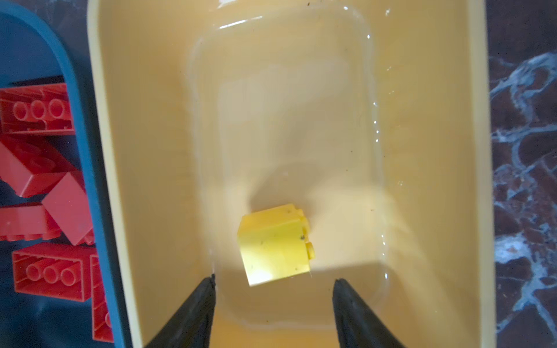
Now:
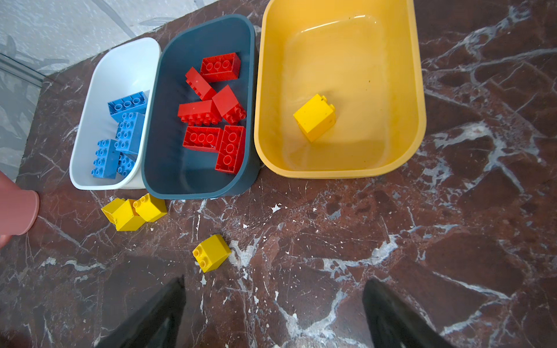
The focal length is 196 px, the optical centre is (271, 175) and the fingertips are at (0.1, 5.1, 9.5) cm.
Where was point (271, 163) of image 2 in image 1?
out of view
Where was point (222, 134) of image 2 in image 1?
[89, 271]
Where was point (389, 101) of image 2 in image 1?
[386, 192]
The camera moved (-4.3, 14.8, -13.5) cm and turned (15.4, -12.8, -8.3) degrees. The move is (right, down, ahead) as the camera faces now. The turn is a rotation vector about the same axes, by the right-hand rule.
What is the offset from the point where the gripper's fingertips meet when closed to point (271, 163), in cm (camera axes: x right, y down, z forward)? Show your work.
Same point in image 1: out of view, so can't triangulate
Depth by eye ≈ 20.9 cm
Right of the camera = (x − centre x) × depth / focal length = (271 − 271) × 20.9 / 196 = 0.0 cm
Down from the camera = (y − centre y) × depth / focal length = (163 − 175) × 20.9 / 196 = -1.3 cm
From the fingertips = (right, down, depth) − fingertips = (0.0, -1.3, 20.9) − (0.1, 5.1, 9.5) = (-0.1, -6.4, 11.4) cm
If I closed now, would that point be between the fingertips? no
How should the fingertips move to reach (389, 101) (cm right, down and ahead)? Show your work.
Same point in image 1: (386, 192)
Lens distortion: small
Corrected for the turn = (386, 192) rotated by (-15.4, 12.8, 8.3) degrees = (460, 282)
Parallax in y = 282 − 101 = 181 px
Pixels from centre = 282 − 175 = 107 px
Depth = (focal length × move down − pixels from centre × move ahead) / parallax = (196 × 14.8 − 107 × (-13.5)) / 181 = (2900.8 − (-1444.5)) / 181 = 4345.3 / 181 = 24.0 cm
Right of the camera ≈ 14.5 cm
Down from the camera ≈ -8.5 cm
From the fingertips = (right, down, depth) − fingertips = (14.5, -8.5, 24.0) − (0.1, 5.1, 9.5) = (14.4, -13.6, 14.5) cm
If I closed now, would that point be between the fingertips? no
